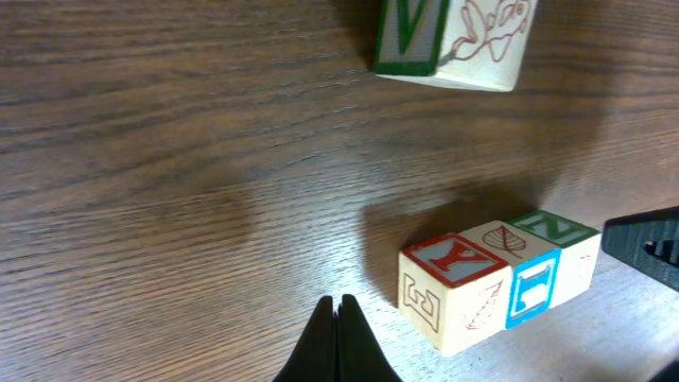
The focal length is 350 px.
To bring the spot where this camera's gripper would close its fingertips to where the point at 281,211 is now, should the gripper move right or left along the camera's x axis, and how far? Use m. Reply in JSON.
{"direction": "left", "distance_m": 0.018}

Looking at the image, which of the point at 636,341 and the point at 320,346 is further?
the point at 636,341

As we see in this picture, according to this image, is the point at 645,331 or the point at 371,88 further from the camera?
the point at 645,331

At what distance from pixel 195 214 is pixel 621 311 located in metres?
0.33

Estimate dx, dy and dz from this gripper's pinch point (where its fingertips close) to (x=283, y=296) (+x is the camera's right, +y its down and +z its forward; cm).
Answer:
(-1.9, 0.3, 2.6)

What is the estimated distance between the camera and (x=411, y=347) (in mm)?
161

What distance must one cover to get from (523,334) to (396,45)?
0.20 meters

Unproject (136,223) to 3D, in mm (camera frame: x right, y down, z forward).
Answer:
(-55, 8, 93)

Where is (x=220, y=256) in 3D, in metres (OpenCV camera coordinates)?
(-0.037, 0.020, 0.106)

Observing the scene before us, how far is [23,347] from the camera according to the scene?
0.293 feet

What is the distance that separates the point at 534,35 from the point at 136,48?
0.14 m

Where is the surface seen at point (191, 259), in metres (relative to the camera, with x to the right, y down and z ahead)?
(-0.044, 0.020, 0.102)

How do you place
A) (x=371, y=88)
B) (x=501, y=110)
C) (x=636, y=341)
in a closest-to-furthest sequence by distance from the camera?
(x=371, y=88), (x=501, y=110), (x=636, y=341)

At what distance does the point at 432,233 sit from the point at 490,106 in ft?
0.19

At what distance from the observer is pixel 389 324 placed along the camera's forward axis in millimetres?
150

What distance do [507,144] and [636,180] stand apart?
0.13 meters

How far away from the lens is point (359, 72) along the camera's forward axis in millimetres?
110

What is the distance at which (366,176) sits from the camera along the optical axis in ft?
0.40

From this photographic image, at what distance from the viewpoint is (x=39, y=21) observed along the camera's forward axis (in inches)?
2.89

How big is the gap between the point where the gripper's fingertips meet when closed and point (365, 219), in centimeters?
4.1

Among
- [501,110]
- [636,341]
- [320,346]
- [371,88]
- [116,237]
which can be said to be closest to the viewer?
[320,346]

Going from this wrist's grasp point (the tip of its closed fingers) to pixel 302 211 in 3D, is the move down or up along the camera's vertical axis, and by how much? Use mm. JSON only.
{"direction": "up", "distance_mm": 27}

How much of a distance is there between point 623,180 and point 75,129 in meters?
0.27

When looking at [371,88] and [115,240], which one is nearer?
[115,240]

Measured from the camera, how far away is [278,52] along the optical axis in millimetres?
97

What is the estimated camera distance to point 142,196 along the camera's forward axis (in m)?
0.09

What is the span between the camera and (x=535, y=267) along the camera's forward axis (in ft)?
0.44
